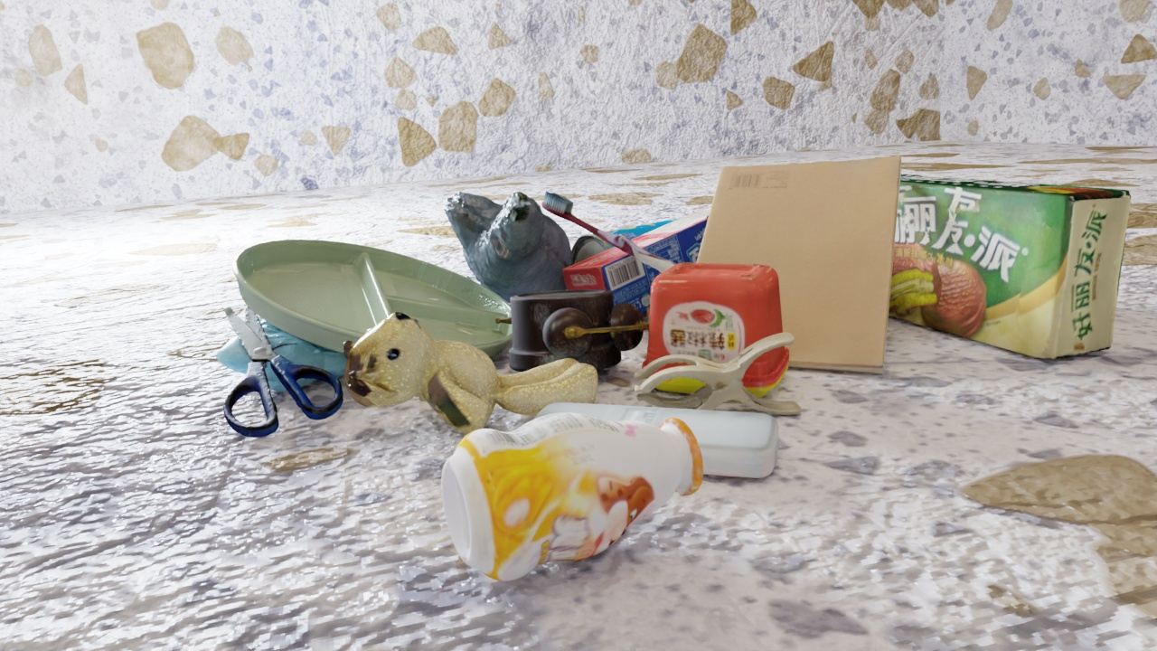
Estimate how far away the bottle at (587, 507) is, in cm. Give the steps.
Endpoints: (445, 516), (702, 461)
True span ≈ 11.3 cm
Span in pixels = √((702 − 445)² + (516 − 461)²) = 263 px
Focal length ≈ 830 px
Depth = focal length × true span ÷ span in pixels = 830 × 11.3 ÷ 263 = 35.7 cm
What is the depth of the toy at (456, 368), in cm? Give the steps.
Endpoints: (359, 337), (593, 401)
True span ≈ 14.9 cm
Span in pixels = √((593 − 359)² + (401 − 337)²) = 243 px
Depth = focal length × true span ÷ span in pixels = 830 × 14.9 ÷ 243 = 50.9 cm
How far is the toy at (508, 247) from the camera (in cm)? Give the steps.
Endpoints: (461, 247), (570, 247)
True span ≈ 10.5 cm
Span in pixels = 570 − 461 = 109 px
Depth = focal length × true span ÷ span in pixels = 830 × 10.5 ÷ 109 = 80.0 cm
